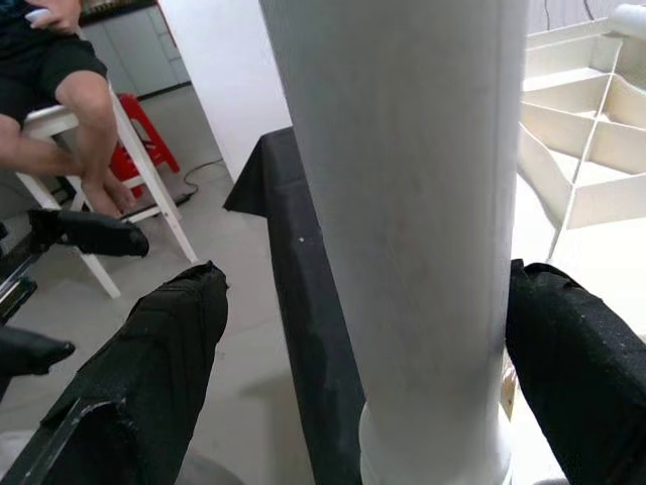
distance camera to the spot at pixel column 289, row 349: 24.7 cm
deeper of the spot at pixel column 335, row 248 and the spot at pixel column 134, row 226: The spot at pixel column 134, row 226
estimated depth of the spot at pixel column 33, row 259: 23.6 cm
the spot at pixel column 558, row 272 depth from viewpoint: 8.2 cm
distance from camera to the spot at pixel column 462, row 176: 6.0 cm
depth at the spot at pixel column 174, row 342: 7.3 cm
